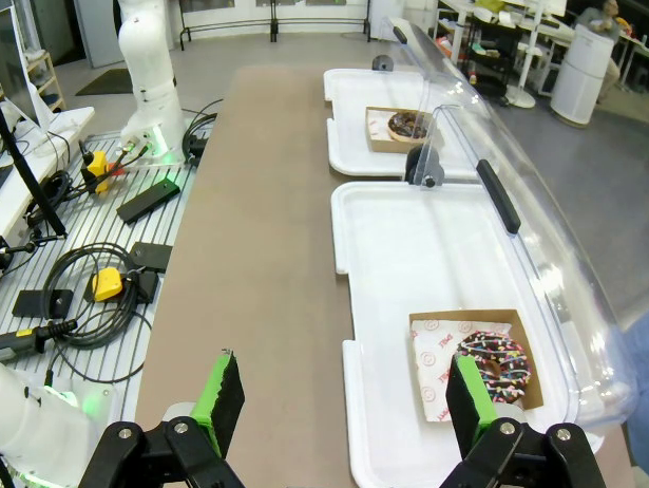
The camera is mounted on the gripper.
Query: Which is the far one, the spot at (461, 57) or the spot at (462, 287)?
Result: the spot at (461, 57)
Query: Are the camera and the spot at (241, 340) separated by more than 20 centimeters? (Y/N)
Result: Y
Query: Is the spot at (26, 204) in front of the spot at (472, 133), as seen from the camera? (Y/N)
Result: N
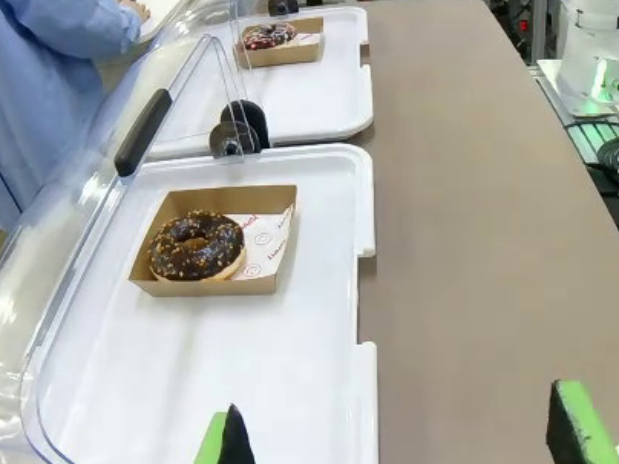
Query: Which is the far one, the spot at (480, 42) or the spot at (544, 421)?
Result: the spot at (480, 42)
Query: Are the camera and the spot at (258, 115) separated by more than 100 centimeters? (Y/N)
Result: N
Query: Is the spot at (32, 94) in front of the spot at (451, 0), as seen from the camera? (Y/N)
Result: Y
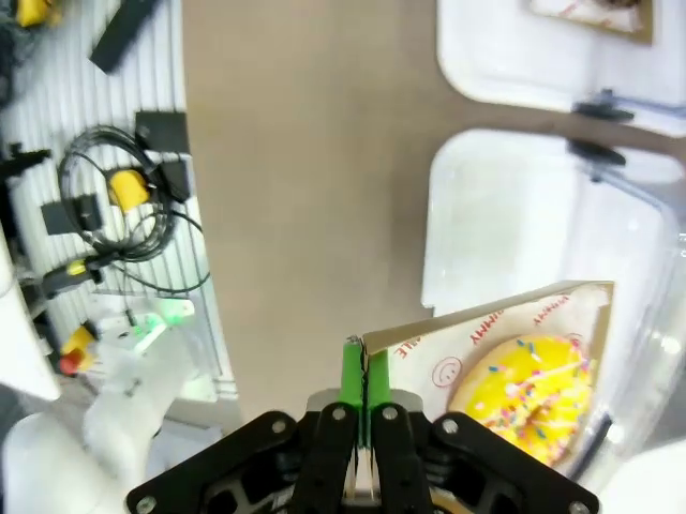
Query: Which is the far one, the spot at (256, 241) or the spot at (433, 154)?
Result: the spot at (256, 241)
Query: Are the camera and the spot at (378, 154) separated by more than 56 centimeters? (Y/N)
Result: N
Query: Is the spot at (71, 240) in front of the spot at (475, 438), as seen from the camera? (Y/N)
Result: N
